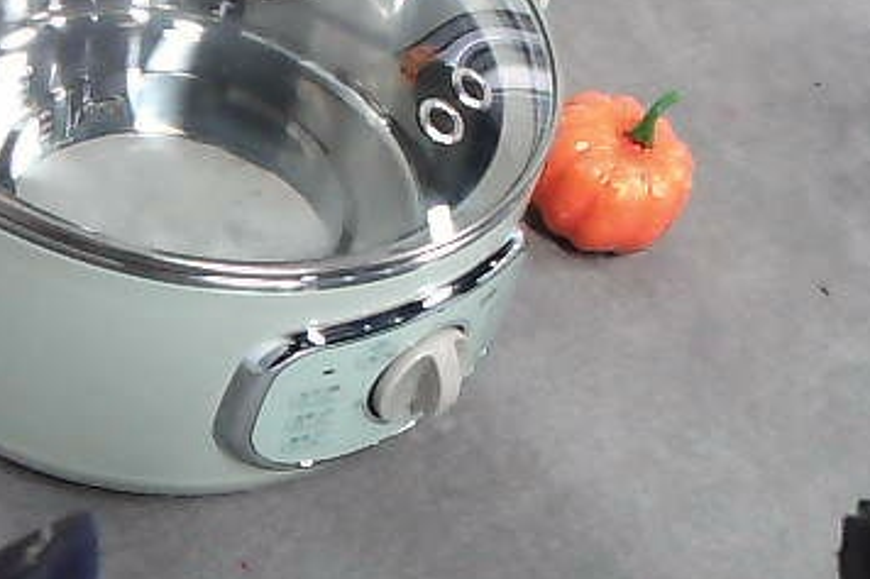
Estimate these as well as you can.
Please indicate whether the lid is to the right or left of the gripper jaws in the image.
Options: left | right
left
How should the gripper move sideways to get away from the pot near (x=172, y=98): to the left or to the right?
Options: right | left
right
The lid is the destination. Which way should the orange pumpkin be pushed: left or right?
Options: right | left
left
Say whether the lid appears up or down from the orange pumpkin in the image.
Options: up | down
up
